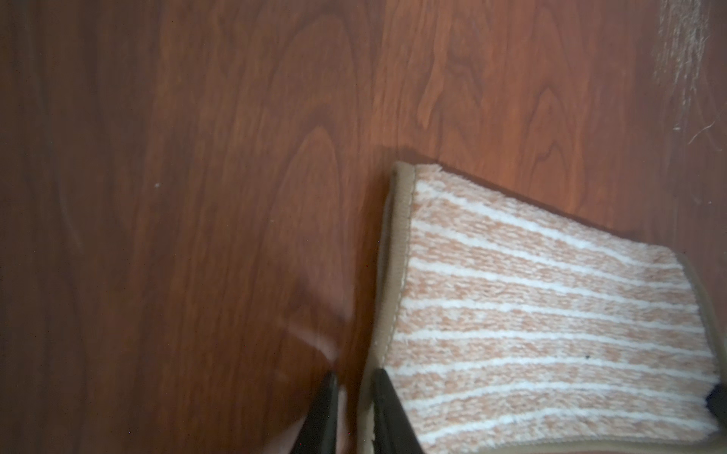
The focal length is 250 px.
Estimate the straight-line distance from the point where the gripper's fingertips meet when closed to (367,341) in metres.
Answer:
0.01

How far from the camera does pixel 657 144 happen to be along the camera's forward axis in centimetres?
21.4

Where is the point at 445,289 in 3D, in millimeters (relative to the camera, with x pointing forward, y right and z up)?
(110, 38, -24)

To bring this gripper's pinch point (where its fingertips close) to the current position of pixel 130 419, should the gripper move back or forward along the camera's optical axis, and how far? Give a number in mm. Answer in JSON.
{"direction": "back", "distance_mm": 24}

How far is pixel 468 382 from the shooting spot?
0.12 m

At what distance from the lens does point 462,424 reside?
0.12m

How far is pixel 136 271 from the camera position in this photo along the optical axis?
7.1cm

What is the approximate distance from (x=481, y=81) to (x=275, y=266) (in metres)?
0.12

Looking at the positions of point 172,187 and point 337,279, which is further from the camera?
point 337,279

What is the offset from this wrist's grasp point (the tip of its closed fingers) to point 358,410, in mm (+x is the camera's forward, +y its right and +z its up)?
(5, 0, -16)

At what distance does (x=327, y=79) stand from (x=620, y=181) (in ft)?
0.75

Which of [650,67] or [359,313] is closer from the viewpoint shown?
[359,313]

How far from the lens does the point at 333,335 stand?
97 millimetres

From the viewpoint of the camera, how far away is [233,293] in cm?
8.1

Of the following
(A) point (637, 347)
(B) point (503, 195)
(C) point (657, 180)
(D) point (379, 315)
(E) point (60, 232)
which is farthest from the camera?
(C) point (657, 180)

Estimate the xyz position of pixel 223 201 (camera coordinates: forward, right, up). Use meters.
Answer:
(0.079, -0.042, 0.009)

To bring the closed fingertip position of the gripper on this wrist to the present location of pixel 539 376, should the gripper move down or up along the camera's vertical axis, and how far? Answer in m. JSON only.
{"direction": "down", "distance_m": 0.024}

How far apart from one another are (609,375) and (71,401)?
26.9 cm

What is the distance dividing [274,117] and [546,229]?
0.15 m

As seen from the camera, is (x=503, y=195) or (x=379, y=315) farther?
(x=503, y=195)

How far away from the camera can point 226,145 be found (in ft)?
0.26

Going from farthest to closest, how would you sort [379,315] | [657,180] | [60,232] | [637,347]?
[657,180] → [637,347] → [379,315] → [60,232]

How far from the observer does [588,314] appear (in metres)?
0.16

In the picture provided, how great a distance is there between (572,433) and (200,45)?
25.1 centimetres

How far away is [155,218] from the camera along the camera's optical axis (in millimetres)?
72

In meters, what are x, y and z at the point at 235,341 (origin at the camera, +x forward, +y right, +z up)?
(0.082, -0.040, -0.034)
